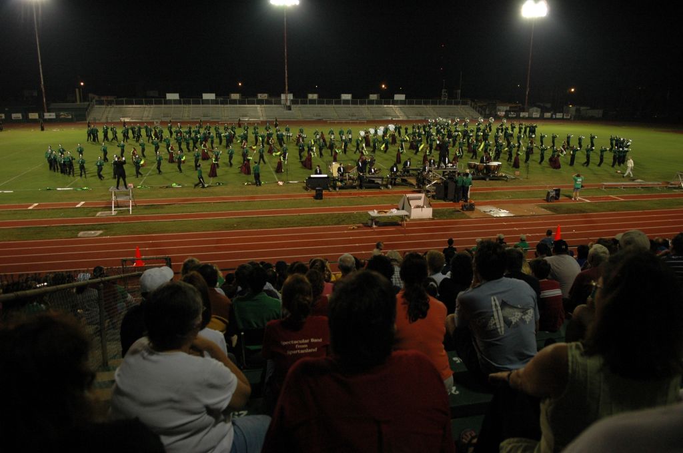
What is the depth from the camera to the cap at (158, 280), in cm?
336.0
